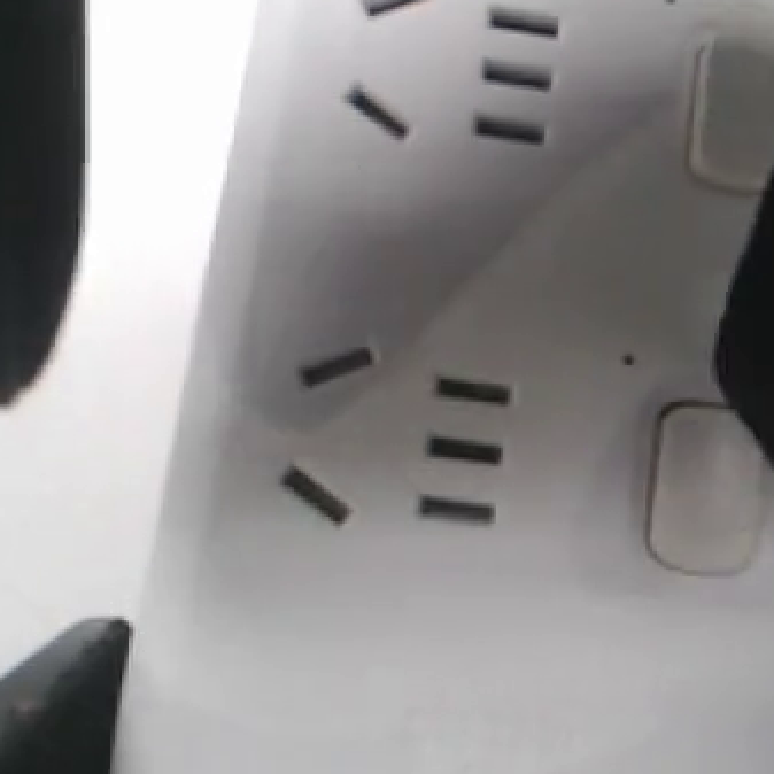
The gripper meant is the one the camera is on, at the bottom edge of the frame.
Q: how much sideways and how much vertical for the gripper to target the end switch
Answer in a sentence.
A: The horizontal and vertical correction to target the end switch is 2.1 cm to the right and 2.9 cm up.
